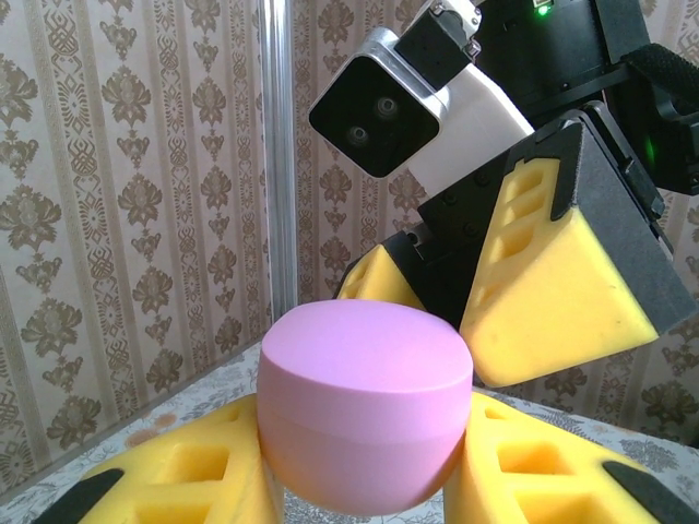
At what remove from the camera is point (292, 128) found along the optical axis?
2.605 ft

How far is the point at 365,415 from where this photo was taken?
0.200ft

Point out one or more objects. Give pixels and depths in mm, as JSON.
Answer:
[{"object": "pink charging case", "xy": [366, 409], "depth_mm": 61}]

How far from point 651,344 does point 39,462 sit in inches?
32.59

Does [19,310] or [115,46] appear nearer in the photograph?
[19,310]

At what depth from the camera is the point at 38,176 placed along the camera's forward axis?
47.7 cm

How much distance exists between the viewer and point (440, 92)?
0.16 metres

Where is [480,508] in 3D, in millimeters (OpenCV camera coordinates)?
(17, 33, 56)

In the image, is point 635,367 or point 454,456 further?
point 635,367

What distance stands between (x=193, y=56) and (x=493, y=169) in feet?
2.04

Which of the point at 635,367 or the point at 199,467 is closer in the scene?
the point at 199,467

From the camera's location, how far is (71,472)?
1.641ft

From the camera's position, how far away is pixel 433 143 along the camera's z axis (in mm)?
175

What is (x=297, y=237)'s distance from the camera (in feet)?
2.82

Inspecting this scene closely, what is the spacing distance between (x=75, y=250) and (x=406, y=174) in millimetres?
492

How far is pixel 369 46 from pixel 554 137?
6.9 cm

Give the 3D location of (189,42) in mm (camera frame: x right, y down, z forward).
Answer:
(-241, -325, 620)

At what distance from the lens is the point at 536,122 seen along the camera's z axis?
203 mm
